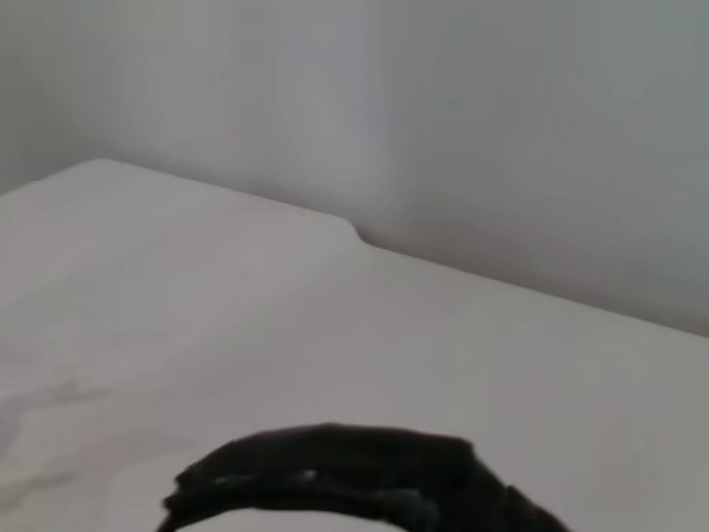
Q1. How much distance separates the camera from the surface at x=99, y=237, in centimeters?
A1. 68.5 cm

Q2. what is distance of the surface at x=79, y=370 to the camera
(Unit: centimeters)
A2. 50.0 cm

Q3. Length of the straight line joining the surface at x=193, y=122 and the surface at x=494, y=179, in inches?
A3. 12.9 in

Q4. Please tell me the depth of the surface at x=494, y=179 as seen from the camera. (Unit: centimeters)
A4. 53.3 cm

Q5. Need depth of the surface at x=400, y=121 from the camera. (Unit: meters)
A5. 0.567 m

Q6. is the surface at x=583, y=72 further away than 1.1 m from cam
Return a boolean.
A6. false

